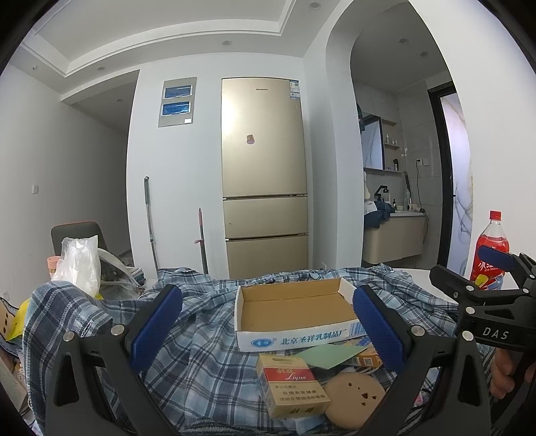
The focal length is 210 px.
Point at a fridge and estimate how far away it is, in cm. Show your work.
Location: (263, 149)
Edges: (222, 178), (305, 175)
Apparent size = sqrt((305 - 222)^2 + (178 - 175)^2) = 83 px
Actual size ≈ 51.0 cm
Depth = focal length * actual size / apparent size = 210 * 51.0 / 83 = 129.0 cm
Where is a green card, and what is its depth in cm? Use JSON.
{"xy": [326, 356], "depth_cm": 23.7}
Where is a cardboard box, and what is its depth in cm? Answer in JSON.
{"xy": [313, 312], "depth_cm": 38.2}
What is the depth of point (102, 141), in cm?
230.8
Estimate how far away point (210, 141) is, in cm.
159.3
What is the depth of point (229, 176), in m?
1.182
